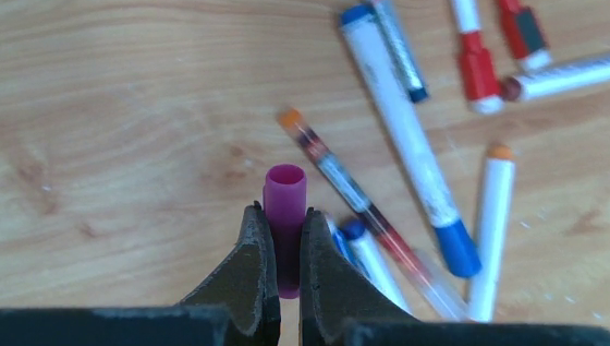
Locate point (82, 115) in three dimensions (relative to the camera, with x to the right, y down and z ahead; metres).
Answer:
(-0.101, -0.026, 0.209)

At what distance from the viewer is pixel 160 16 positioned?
0.21 meters

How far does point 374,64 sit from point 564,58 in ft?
0.36

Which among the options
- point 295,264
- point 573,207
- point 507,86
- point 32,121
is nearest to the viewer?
point 295,264

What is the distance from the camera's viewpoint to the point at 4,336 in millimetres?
33

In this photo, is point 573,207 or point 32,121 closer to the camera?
point 32,121

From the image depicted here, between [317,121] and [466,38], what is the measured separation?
3.24 inches

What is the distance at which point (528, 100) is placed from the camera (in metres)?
0.25

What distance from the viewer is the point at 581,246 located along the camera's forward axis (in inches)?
10.44

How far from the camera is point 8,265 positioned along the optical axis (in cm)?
21.2

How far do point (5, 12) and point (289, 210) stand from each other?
0.17m

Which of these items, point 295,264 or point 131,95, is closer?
point 295,264

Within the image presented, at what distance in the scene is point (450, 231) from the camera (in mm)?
234

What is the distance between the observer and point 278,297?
0.272ft

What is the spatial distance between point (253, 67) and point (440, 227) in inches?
4.72

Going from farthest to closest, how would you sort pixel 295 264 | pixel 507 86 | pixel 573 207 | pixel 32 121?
pixel 573 207 → pixel 507 86 → pixel 32 121 → pixel 295 264

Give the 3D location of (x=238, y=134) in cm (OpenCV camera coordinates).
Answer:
(-3.2, -1.8, 22.3)

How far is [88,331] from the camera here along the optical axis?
0.110 feet

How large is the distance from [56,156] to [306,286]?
0.17 metres

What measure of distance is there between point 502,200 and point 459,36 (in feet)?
0.28

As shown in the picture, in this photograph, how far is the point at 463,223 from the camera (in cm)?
23.7

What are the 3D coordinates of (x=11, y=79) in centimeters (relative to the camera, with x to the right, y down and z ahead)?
(-12.9, -4.1, 20.2)

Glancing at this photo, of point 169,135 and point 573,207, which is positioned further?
point 573,207
